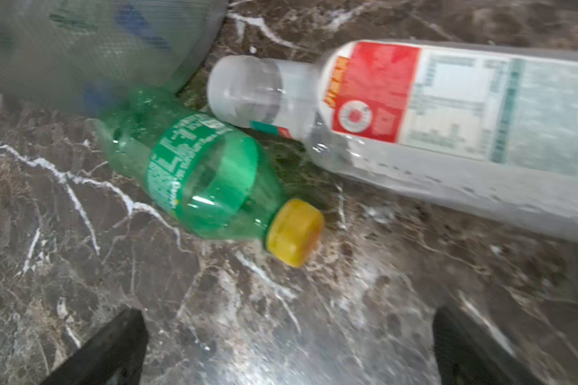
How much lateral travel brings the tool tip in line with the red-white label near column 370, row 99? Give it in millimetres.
34 millimetres to the right.
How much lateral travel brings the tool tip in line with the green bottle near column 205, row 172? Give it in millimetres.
44 millimetres to the left.
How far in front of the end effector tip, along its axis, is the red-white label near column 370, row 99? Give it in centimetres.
Approx. 6.3 centimetres.
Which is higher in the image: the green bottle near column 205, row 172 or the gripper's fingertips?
The green bottle near column 205, row 172.
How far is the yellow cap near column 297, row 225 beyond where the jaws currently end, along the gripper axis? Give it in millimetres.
Approx. 55 millimetres.
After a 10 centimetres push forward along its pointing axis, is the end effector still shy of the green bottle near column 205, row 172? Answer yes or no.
No.
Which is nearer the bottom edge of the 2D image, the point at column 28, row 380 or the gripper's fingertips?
The point at column 28, row 380.
